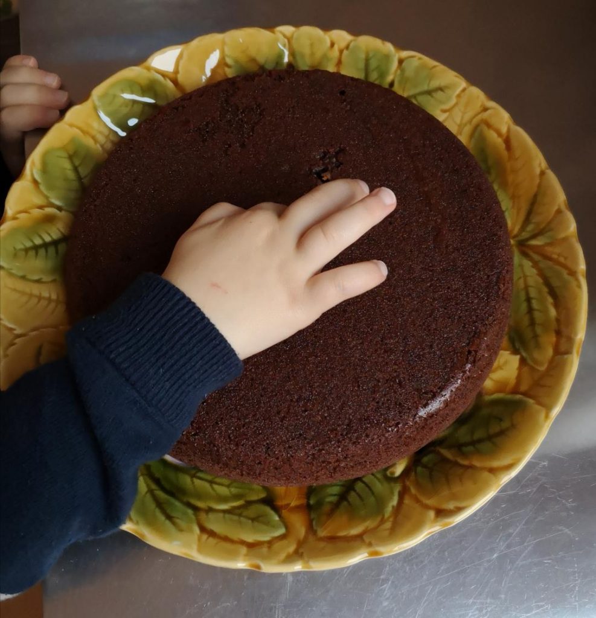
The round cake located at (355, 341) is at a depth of 42.9 cm.
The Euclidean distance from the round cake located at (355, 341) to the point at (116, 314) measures 11.6 cm.
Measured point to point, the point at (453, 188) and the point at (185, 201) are 13.9 cm apart.
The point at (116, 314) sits 39.7 cm from the camera.
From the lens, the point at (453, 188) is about 45.4 cm away.
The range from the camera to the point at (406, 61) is 49.9 cm.
